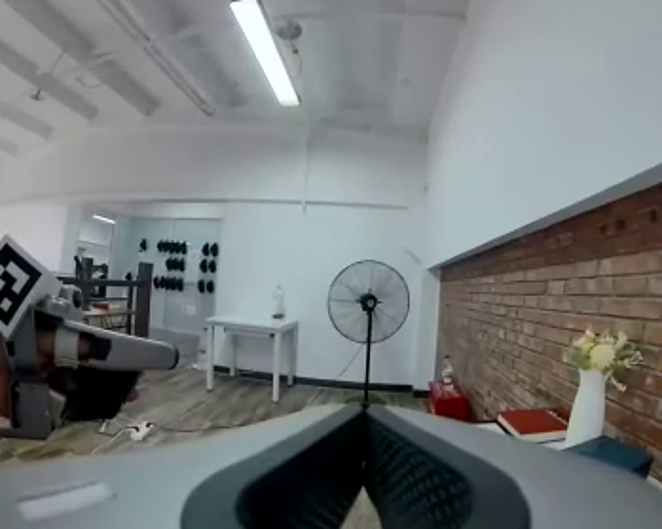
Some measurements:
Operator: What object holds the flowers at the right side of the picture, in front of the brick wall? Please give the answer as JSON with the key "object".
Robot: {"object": "white vase"}
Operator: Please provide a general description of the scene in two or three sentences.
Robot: The image shows an indoor room with white walls, a wooden-look floor and a brick section along the right side, seen from just above a gripper whose jaws appear at the bottom edge. A black fan stands near a white table in the middle of the view, while a white vase of flowers and some red items are on the right. On the left there is a piece of equipment bearing a black-and-white square marker, with racks of dark objects visible in the background.
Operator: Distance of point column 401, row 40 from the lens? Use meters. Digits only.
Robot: 1.91
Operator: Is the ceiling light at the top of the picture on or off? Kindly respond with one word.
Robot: On
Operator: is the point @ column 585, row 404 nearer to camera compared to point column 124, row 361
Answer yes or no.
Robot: no
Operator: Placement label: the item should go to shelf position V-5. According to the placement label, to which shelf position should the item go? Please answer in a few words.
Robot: Shelf position V-5
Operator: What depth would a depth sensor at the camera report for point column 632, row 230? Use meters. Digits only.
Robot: 0.50
